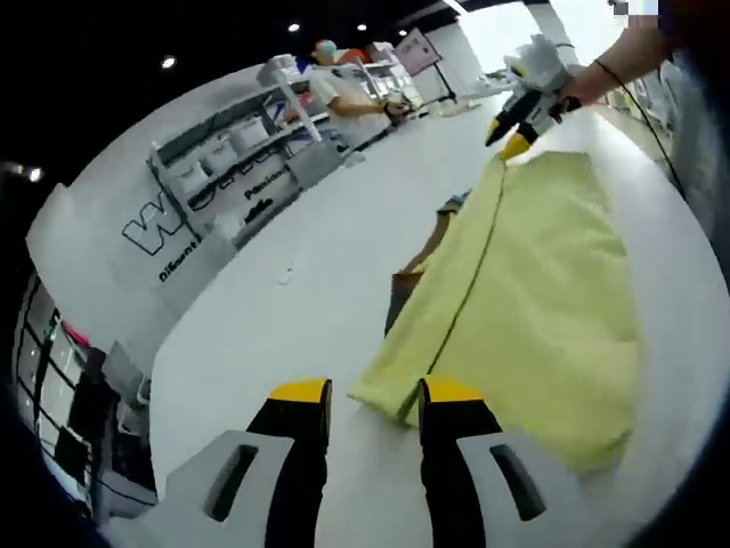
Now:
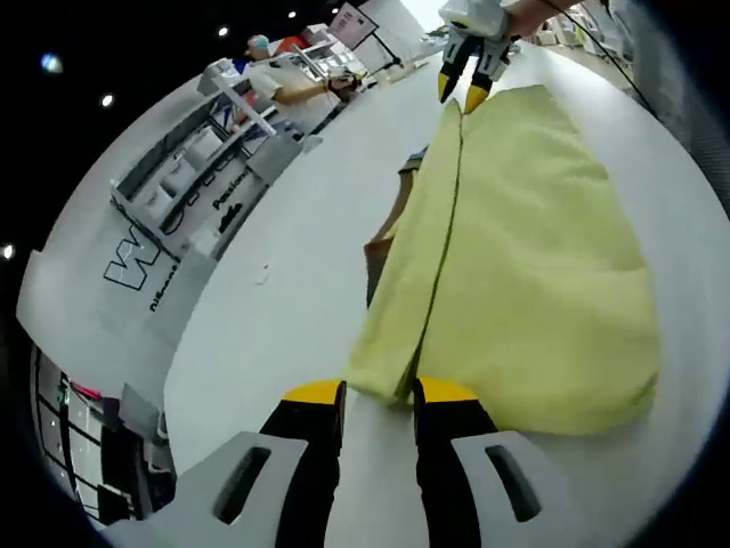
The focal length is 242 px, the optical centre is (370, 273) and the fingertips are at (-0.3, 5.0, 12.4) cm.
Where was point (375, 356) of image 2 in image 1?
[386, 377]
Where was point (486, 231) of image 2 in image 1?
[508, 286]
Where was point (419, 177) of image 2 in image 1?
[456, 220]
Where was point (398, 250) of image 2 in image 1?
[425, 286]
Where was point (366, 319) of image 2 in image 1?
[383, 343]
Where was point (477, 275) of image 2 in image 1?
[491, 325]
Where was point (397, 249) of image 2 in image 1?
[424, 285]
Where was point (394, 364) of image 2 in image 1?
[401, 387]
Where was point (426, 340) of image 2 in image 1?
[434, 371]
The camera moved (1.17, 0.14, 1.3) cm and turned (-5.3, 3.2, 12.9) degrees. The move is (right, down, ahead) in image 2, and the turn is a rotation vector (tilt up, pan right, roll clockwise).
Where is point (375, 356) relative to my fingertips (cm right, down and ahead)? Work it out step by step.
Same point in image 1: (386, 377)
Lens distortion: too large to triangulate
Estimated depth: about 14.7 cm
Right of the camera: about 0.3 cm
Down from the camera: about 5.2 cm
Offset = (right, down, depth) - fingertips = (0.3, 5.2, 14.7) - (-0.3, 5.0, 12.4) = (0.6, 0.2, 2.3) cm
Would the fingertips close on that exact spot? no
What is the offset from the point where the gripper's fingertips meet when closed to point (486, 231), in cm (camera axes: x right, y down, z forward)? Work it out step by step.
Same point in image 1: (508, 286)
Lens distortion: too large to triangulate
Estimated depth: about 15.0 cm
Right of the camera: about 7.9 cm
Down from the camera: about -2.9 cm
Offset = (right, down, depth) - fingertips = (7.9, -2.9, 15.0) - (-0.3, 5.0, 12.4) = (8.2, -7.9, 2.6) cm
Would the fingertips close on that exact spot? no
